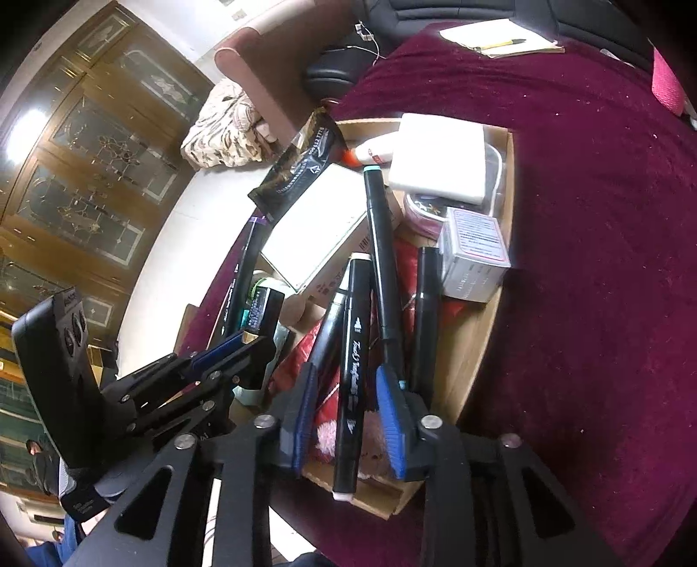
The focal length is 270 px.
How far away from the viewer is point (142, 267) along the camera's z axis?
2257 millimetres

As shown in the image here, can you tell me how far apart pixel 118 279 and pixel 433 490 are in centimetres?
313.1

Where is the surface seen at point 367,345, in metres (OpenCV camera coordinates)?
(0.011, 0.022, 0.135)

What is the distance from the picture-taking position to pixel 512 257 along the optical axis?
175 millimetres

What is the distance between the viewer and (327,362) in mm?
160

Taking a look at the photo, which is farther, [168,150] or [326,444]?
[168,150]

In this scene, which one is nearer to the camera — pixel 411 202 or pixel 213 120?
pixel 411 202

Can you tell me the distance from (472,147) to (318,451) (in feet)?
0.80

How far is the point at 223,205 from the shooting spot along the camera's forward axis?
179.8 centimetres

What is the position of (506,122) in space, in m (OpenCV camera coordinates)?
(0.179, -0.198, 0.207)

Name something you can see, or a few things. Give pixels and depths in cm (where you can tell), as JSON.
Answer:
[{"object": "white-capped black marker", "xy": [355, 371], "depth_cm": 12.9}, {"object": "notepad", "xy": [500, 39]}]

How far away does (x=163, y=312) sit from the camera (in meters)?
1.78

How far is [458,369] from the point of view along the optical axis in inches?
6.59

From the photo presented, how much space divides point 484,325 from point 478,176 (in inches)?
4.15

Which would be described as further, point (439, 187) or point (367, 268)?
point (439, 187)

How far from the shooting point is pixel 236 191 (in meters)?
1.77

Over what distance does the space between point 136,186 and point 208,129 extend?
1.11 meters

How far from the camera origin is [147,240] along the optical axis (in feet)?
7.27
